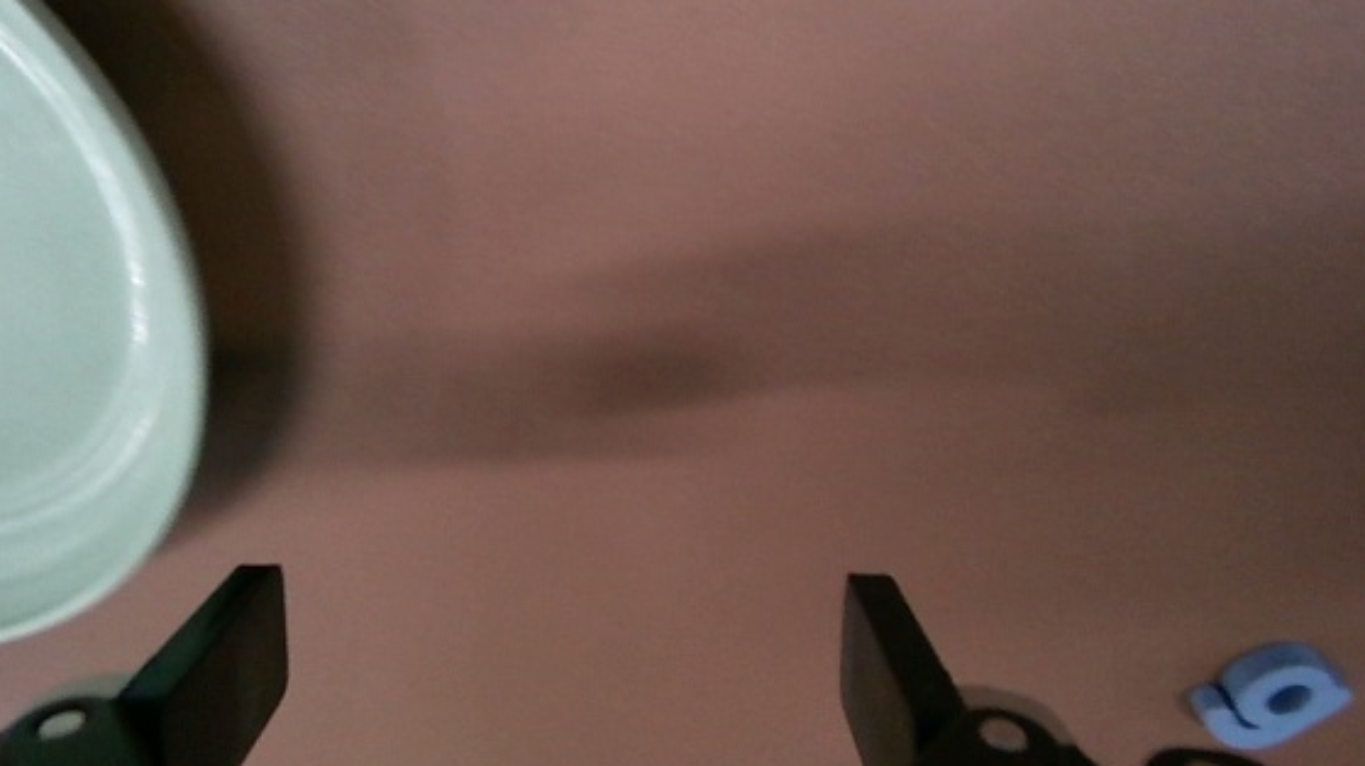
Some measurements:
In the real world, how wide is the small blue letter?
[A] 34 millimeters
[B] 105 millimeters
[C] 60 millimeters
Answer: [A] 34 millimeters
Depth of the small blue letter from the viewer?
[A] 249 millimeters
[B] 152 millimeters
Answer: [A] 249 millimeters
